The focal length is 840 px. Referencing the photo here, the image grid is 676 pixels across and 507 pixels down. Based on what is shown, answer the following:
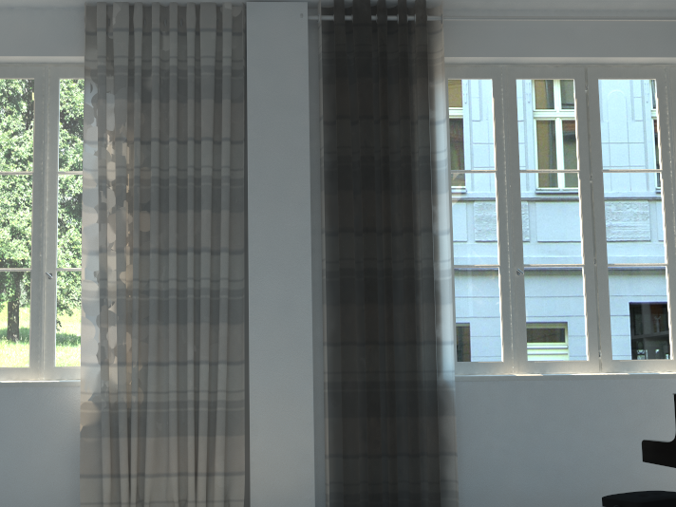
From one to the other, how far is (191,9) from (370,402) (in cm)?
263

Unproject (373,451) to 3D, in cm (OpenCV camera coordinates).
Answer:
(21, 115, 484)

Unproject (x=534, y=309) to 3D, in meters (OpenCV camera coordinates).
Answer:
(1.22, 0.36, 5.30)

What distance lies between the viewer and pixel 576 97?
554 centimetres

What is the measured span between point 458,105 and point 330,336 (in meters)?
1.70

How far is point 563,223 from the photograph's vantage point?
213 inches

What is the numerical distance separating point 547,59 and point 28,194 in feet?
11.1

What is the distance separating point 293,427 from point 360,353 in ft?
1.98

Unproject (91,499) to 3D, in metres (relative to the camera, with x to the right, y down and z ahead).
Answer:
(-1.40, 1.40, 4.67)

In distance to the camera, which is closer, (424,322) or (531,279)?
(424,322)

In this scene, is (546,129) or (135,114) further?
(546,129)

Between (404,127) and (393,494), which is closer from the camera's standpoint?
(393,494)

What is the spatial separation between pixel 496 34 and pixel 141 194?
2437 mm

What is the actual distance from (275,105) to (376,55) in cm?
72

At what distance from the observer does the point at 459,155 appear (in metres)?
5.42

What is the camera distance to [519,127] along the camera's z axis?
5487 mm

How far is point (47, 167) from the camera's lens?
17.0 ft

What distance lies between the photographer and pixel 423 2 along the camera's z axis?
5.32 meters

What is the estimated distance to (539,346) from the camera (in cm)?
527

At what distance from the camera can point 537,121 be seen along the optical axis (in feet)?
18.1

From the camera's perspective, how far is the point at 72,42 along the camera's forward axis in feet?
17.1
